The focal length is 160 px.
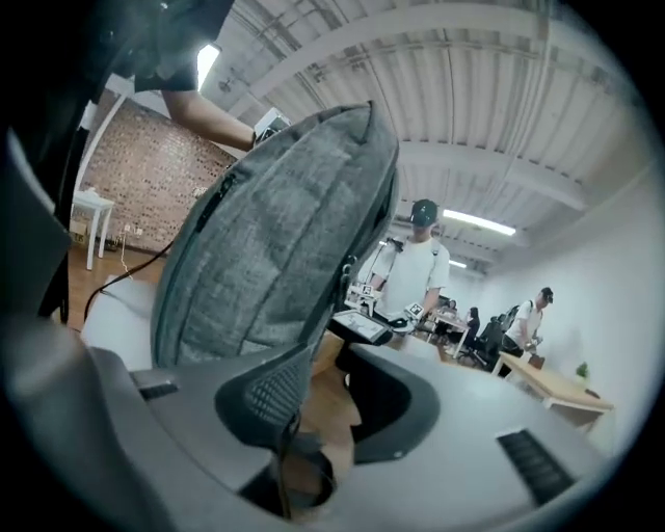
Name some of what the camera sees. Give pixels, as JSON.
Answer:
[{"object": "thin dark cord", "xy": [283, 482]}]

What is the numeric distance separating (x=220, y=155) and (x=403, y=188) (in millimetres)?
3751

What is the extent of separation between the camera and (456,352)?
2592 millimetres

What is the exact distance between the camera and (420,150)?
1.647 metres

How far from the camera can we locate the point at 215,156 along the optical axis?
7.501 ft

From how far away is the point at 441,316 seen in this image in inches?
119.53

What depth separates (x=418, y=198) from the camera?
117.94 inches

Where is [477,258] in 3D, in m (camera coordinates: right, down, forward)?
(4.105, -0.141, 3.465)

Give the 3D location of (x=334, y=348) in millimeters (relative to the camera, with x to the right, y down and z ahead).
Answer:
(7, 213, 362)

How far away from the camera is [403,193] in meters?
3.038

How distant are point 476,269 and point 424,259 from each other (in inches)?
172.15

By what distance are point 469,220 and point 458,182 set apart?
68.1cm

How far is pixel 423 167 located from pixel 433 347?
8.552 feet

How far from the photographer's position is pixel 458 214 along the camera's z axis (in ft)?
6.537

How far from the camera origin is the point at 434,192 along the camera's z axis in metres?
2.543
